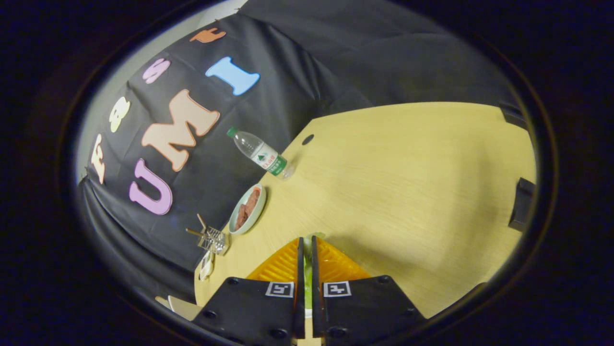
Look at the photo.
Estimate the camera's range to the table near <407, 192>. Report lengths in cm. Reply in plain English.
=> The table near <407, 192> lies at roughly 17.7 cm from the camera.
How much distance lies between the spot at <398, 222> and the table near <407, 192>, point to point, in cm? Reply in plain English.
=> The distance of the spot at <398, 222> from the table near <407, 192> is about 4.8 cm.
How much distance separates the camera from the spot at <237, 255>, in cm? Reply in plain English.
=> From the look of it, the spot at <237, 255> is 37.0 cm from the camera.
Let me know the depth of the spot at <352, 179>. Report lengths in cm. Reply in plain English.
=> The spot at <352, 179> sits 27.0 cm from the camera.
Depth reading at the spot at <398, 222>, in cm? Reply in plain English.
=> The spot at <398, 222> appears at a camera distance of 16.2 cm.
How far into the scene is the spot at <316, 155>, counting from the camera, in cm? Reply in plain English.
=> The spot at <316, 155> has a depth from the camera of 42.9 cm.
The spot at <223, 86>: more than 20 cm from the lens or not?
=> yes
